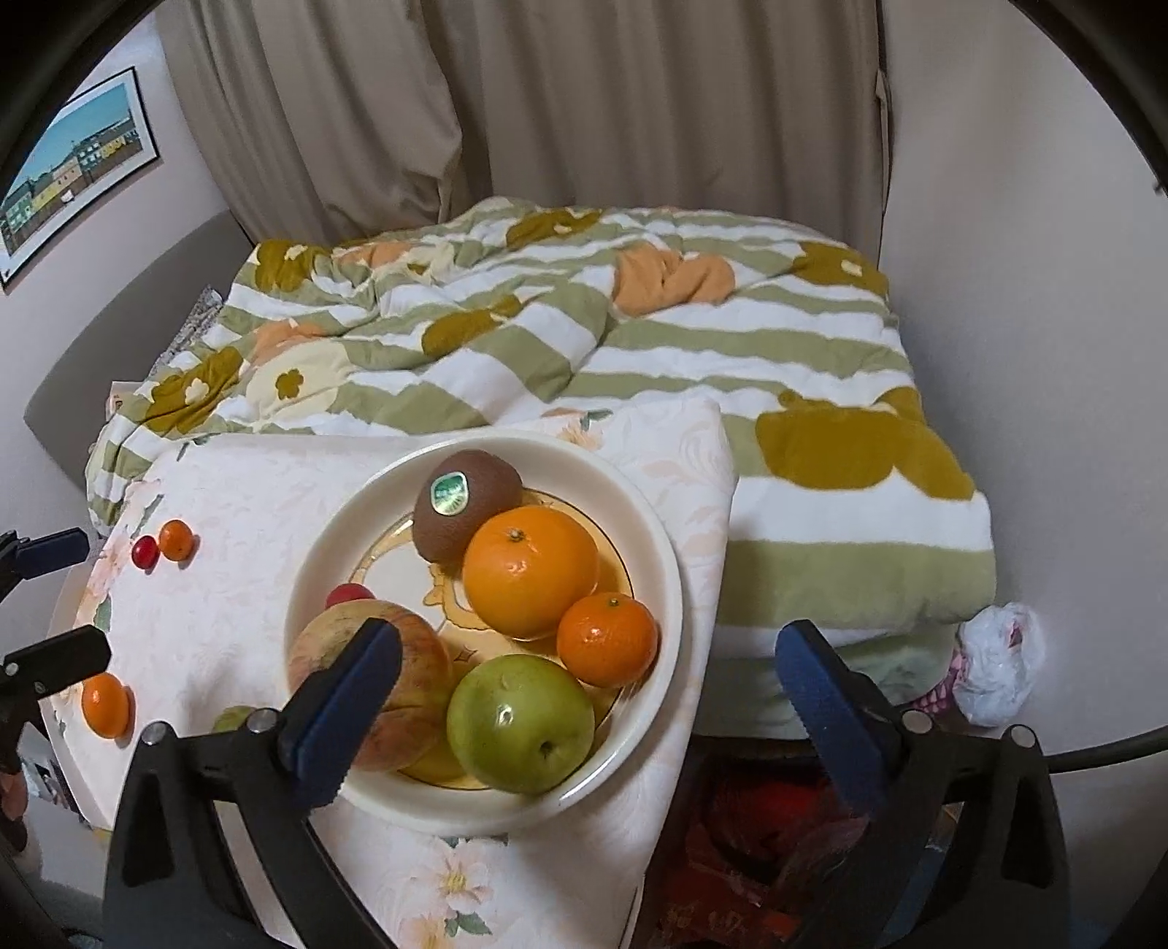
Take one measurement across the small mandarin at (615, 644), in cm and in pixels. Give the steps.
Real size: about 3.7 cm
Edges: (564, 614), (650, 665)
Apparent size = sqrt((650 - 564)^2 + (665 - 614)^2) = 100 px
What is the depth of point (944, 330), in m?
0.60
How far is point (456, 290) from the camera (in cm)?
80.7
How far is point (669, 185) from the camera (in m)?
0.99
